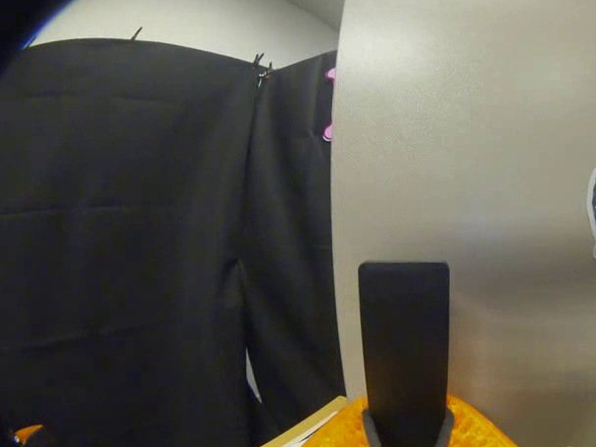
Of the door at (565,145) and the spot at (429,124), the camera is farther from the spot at (429,124).
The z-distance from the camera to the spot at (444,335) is 97 millimeters.
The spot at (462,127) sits 139 millimeters from the camera.
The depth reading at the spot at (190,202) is 878 millimeters.
